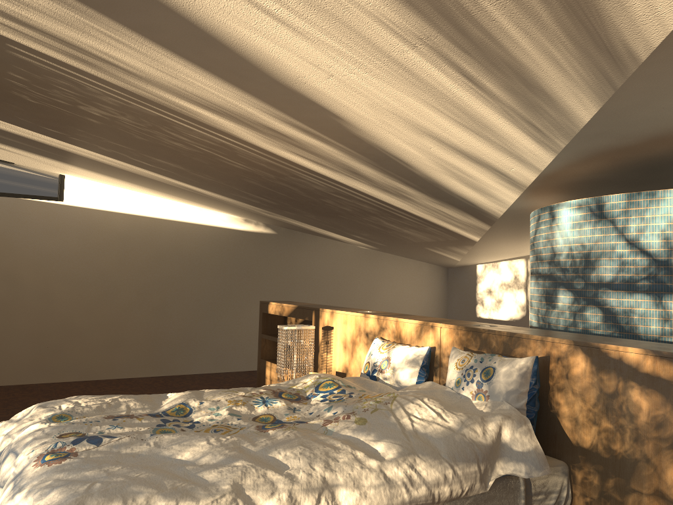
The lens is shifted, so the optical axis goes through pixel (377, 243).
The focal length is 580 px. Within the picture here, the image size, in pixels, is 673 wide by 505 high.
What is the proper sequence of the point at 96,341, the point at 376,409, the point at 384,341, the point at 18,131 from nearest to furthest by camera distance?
the point at 376,409 → the point at 384,341 → the point at 18,131 → the point at 96,341

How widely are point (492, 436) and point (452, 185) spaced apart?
94.3 inches

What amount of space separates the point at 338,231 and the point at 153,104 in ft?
12.8

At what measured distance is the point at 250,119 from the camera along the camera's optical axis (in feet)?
11.8

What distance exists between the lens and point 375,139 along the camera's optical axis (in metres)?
3.59

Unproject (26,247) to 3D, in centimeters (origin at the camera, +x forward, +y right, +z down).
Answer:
(623, -376, 4)

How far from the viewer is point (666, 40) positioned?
6.68 feet

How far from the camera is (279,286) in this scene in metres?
7.73

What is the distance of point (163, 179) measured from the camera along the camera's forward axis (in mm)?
5877

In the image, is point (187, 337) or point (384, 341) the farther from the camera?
point (187, 337)

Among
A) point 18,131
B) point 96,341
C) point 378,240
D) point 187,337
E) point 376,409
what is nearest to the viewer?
point 376,409

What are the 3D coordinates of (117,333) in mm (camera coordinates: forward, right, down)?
(6669, -2977, 1024)

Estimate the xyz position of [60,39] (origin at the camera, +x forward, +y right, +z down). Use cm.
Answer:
(285, -155, -100)

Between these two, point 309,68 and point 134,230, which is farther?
point 134,230

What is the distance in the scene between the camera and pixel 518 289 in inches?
312

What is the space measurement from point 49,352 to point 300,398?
15.3 feet

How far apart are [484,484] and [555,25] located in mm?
1689

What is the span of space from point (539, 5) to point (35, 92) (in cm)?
328

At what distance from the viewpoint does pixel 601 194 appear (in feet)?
14.4

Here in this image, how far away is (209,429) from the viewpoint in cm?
240

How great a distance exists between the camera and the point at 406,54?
2.43 metres

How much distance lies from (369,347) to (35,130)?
327 cm

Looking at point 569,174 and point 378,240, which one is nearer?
point 569,174
